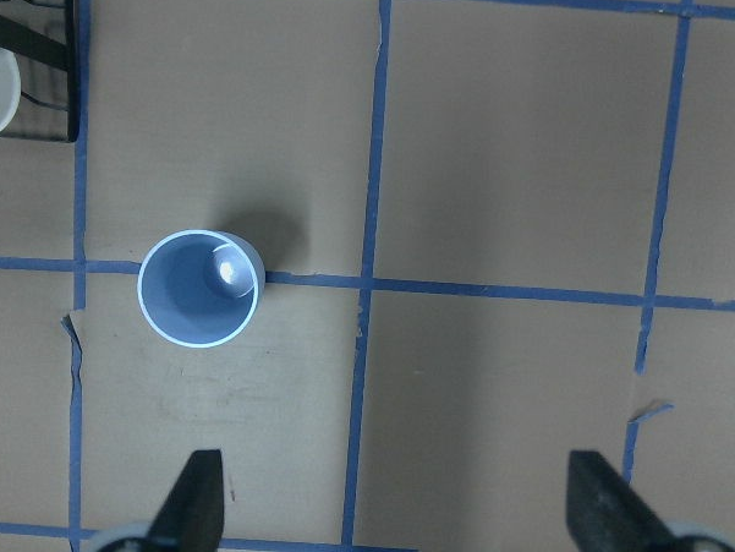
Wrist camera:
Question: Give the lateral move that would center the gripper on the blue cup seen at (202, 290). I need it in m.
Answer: 0.134 m to the left

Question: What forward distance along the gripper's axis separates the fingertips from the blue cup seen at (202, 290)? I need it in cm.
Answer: 31.4 cm

